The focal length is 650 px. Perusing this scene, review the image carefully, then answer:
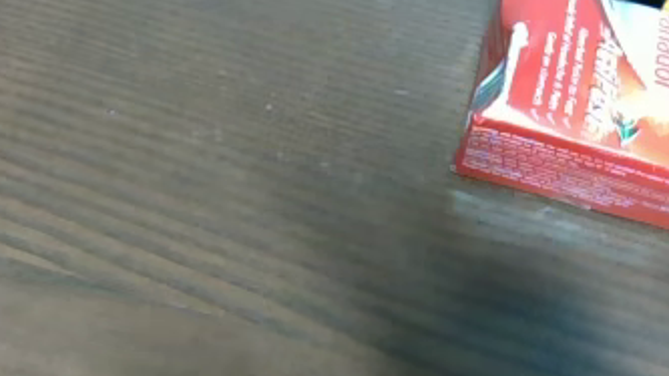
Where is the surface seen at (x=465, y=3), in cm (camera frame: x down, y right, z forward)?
(-7.5, 5.4, 26.9)

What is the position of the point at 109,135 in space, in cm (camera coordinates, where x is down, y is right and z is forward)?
(-1.7, -7.6, 23.3)

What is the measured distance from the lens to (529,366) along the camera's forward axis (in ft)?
0.604

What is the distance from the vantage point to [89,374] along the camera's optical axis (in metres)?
0.187

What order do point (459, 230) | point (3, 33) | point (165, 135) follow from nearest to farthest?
point (459, 230) < point (165, 135) < point (3, 33)

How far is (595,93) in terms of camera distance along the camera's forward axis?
19.9 centimetres

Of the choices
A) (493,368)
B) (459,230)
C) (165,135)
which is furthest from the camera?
(165,135)

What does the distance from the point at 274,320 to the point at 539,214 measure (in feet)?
0.307

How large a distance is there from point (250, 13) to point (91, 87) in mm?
66

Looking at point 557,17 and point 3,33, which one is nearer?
point 557,17

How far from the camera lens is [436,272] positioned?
202 millimetres

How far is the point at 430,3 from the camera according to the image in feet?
0.884

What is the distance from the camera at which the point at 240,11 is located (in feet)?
0.876

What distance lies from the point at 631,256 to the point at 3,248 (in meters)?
0.199

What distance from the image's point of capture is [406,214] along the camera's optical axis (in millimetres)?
214

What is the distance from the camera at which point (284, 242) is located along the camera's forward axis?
209mm

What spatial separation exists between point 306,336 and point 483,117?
3.33 inches

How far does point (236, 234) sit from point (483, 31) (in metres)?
0.128

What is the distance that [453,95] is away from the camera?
24.2 centimetres

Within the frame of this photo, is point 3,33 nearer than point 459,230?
No

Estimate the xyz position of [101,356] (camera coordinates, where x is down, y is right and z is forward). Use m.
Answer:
(0.049, -0.066, 0.190)

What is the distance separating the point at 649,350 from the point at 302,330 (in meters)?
0.105

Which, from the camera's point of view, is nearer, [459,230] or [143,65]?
[459,230]
